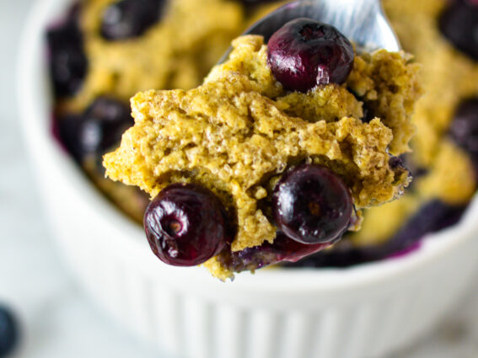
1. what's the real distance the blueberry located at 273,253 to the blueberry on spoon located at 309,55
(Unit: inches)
1.1
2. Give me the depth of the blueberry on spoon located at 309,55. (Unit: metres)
0.200
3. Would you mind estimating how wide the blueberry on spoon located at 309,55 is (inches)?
0.5
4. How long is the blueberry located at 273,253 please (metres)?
0.016
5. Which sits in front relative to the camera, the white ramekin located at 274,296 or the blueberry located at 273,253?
blueberry
